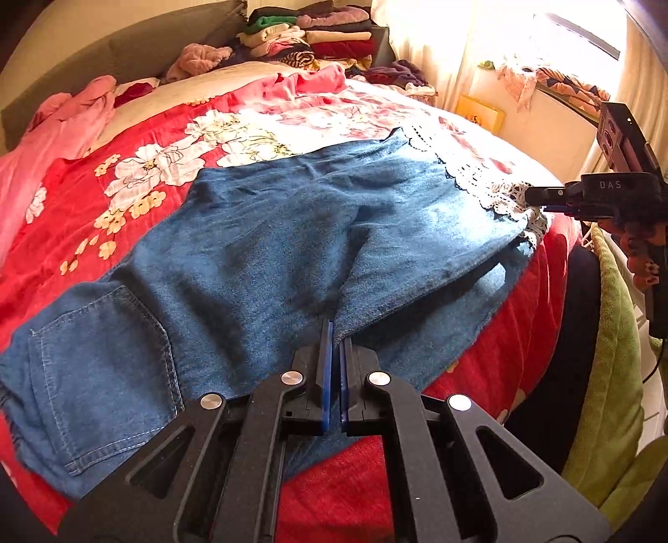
* **nearer the camera, pixel x=170, y=451 or pixel x=355, y=235:** pixel x=170, y=451
* **pixel x=170, y=451–pixel x=171, y=247 distance (m):** 0.146
* **range to pixel x=442, y=234 (m):** 0.184
* **pixel x=507, y=405 observed depth (m):** 0.141
* **pixel x=352, y=59 depth (m):** 1.373
* **pixel x=324, y=228 distance from lens (m):** 0.173
